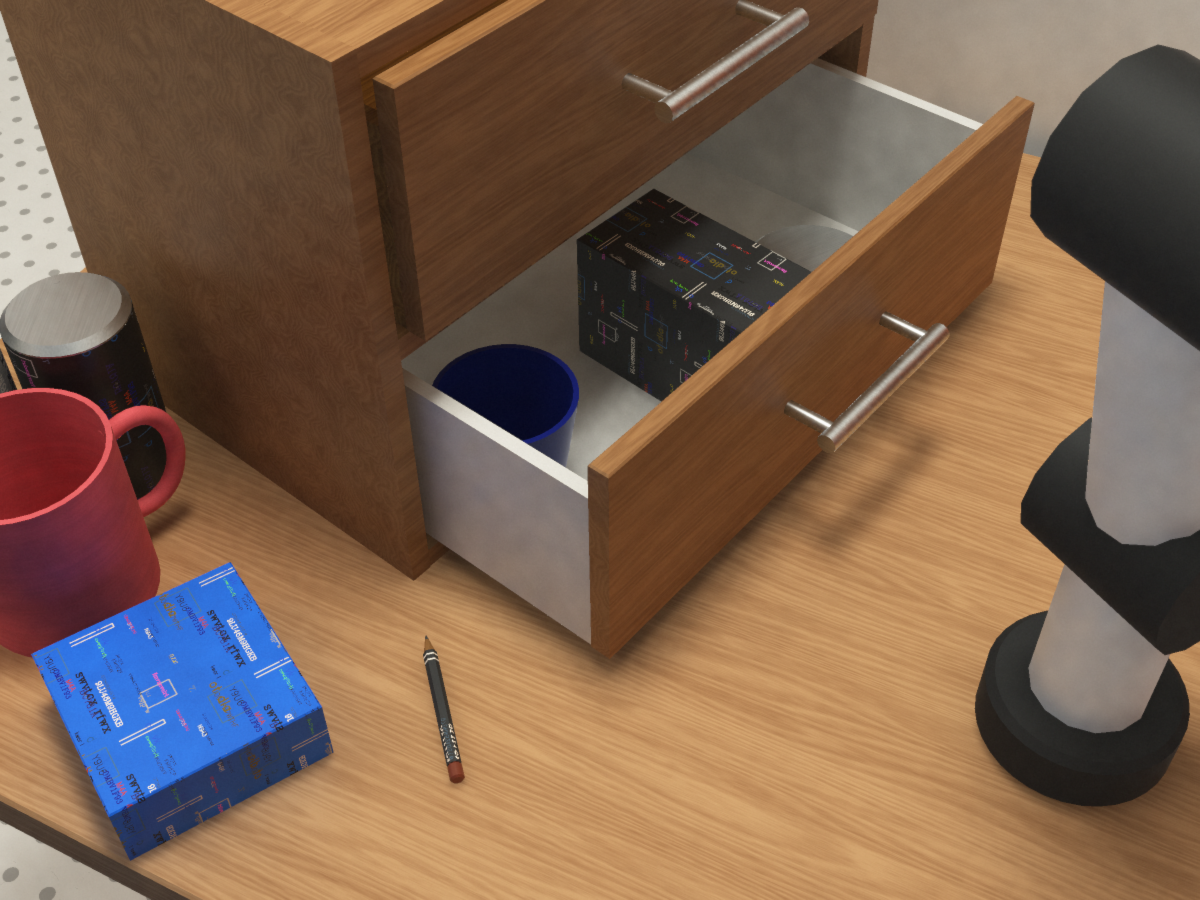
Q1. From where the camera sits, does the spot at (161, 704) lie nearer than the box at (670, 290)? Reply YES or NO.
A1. YES

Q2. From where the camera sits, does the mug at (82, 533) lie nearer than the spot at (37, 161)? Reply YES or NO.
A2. YES

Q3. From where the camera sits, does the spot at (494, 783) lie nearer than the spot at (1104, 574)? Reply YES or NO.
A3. NO

